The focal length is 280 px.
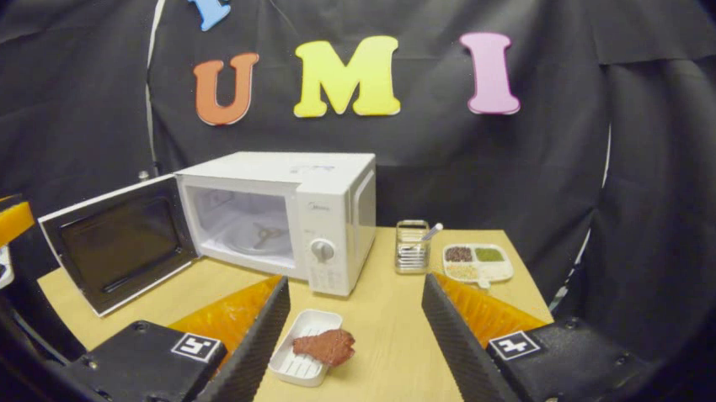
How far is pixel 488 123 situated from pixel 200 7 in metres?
1.237

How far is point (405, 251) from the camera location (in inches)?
22.49

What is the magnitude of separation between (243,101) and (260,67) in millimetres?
154

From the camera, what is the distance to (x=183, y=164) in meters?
0.946

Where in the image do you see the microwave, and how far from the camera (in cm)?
[301, 202], 43.0 cm

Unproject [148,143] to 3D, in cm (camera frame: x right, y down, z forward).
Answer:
(-92.3, -26.0, 89.0)

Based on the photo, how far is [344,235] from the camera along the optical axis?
0.434 meters

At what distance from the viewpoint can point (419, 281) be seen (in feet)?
1.756

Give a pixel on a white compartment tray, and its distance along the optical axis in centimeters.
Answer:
(478,262), 56.2 centimeters

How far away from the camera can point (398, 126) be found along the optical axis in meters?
0.772

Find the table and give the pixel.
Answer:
(393, 387)

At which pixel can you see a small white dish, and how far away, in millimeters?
(299, 366), 305 millimeters

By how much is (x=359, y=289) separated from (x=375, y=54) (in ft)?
2.448

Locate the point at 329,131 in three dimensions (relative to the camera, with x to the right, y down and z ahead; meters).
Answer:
(-0.090, -0.251, 0.829)

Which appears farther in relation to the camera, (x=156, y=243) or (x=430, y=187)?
(x=430, y=187)

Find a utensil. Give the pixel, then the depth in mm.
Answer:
(436,230), 505 mm

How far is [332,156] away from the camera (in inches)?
27.15

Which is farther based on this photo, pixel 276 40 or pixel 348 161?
pixel 276 40

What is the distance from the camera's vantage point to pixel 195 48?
76.2cm

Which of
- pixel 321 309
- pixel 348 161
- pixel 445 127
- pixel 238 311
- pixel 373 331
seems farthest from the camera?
pixel 445 127

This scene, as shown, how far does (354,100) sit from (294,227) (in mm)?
517

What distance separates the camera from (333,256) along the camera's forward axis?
451mm
